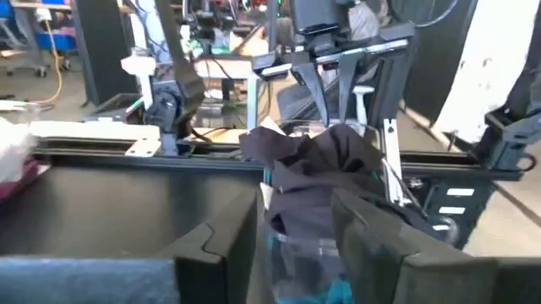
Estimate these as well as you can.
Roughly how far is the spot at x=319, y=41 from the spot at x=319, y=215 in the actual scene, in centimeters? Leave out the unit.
18.8
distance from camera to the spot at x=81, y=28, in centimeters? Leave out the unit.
272.2
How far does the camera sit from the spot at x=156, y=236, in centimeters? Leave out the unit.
34.6
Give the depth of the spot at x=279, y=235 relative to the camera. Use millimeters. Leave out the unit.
240
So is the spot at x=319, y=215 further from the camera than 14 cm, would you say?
yes
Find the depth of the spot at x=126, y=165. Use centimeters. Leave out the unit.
49.2
